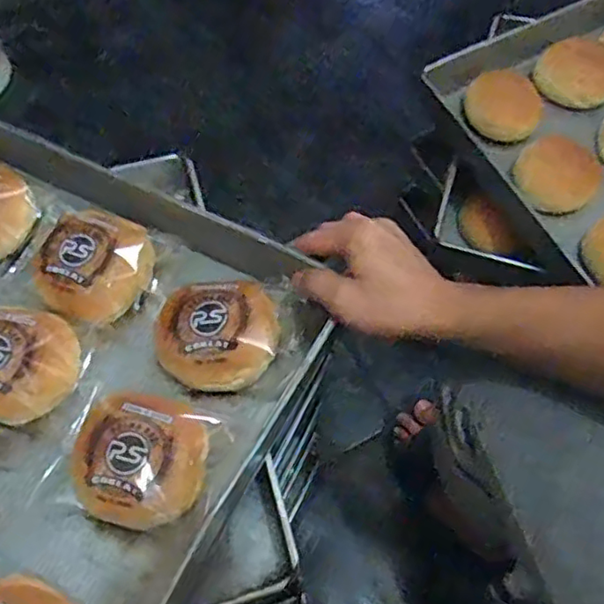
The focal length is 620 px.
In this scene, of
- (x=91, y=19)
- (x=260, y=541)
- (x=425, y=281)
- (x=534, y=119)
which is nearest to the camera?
(x=425, y=281)

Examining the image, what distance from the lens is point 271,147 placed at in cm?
153.0

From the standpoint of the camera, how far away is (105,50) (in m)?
1.409

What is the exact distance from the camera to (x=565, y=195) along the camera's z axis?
74.9 centimetres

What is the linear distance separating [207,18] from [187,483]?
140.6 cm

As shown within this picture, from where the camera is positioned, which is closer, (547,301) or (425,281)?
(547,301)

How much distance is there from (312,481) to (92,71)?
1.023 m

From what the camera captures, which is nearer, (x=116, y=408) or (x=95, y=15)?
(x=116, y=408)

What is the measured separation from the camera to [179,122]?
1501mm

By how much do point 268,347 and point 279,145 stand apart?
42.64 inches

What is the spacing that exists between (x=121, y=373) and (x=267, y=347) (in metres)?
0.123

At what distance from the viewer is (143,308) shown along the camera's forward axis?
0.522 metres

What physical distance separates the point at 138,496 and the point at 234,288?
0.562 feet

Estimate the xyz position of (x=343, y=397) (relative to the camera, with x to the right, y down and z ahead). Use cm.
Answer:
(6.6, 15.1, 97.6)

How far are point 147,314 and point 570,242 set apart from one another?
0.494 m

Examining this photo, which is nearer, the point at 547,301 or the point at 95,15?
the point at 547,301

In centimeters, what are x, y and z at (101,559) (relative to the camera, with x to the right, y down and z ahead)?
(-14.1, 18.1, 43.1)

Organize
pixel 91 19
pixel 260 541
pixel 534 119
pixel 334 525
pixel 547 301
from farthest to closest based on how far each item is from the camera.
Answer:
pixel 91 19 > pixel 334 525 > pixel 534 119 > pixel 260 541 > pixel 547 301

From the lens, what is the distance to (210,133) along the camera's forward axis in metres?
1.524

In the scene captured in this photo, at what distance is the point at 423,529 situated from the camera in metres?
0.932

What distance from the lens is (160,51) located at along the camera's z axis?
152.6 cm

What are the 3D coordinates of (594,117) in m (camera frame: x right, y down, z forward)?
(0.378, -0.238, 0.821)

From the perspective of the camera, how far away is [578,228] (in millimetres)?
732
